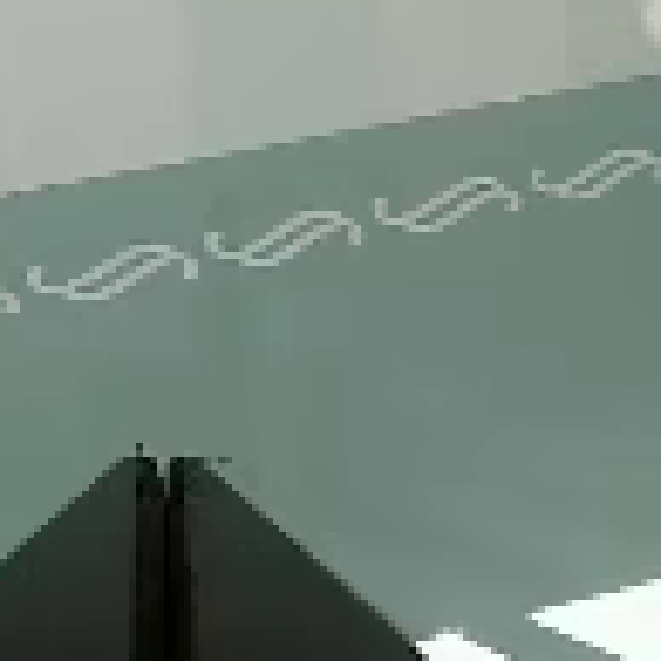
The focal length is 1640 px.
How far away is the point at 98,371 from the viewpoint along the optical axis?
0.30m

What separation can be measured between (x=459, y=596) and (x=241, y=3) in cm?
13.5

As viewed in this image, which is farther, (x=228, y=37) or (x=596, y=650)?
(x=596, y=650)

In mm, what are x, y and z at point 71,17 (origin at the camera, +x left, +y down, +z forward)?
(46, -55, 285)

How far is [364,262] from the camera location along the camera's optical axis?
1.058ft

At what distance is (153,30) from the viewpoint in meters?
0.29

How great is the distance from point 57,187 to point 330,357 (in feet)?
0.22

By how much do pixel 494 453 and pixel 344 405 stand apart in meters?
0.04

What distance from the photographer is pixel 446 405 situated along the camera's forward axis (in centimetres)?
33.8

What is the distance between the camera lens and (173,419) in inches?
12.36

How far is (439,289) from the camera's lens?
331 millimetres

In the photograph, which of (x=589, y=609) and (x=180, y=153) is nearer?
(x=180, y=153)

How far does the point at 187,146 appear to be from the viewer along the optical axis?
0.987 feet

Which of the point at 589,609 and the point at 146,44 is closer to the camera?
the point at 146,44

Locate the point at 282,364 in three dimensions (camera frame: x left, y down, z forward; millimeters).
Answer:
(9, 7, 321)

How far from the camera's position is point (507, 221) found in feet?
1.09

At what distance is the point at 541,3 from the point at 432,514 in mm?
106

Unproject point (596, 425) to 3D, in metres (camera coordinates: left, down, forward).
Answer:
(-0.056, 0.020, 0.355)

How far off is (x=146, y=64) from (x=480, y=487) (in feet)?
0.38

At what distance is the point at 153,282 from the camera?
1.001ft
